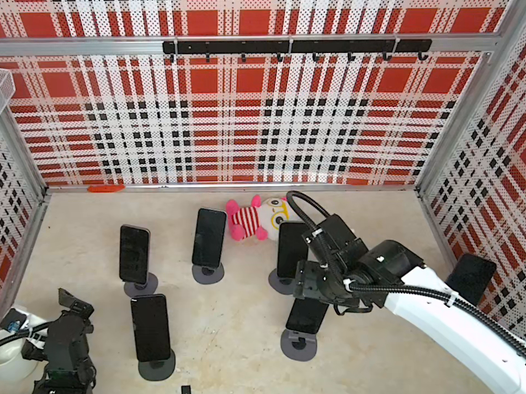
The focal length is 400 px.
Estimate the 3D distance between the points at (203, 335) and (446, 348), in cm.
55.1
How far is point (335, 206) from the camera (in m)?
1.198
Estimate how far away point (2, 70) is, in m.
0.896
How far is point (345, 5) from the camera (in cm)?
86.7
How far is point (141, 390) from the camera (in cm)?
86.9
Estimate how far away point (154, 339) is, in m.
0.826
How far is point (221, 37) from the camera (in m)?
0.912
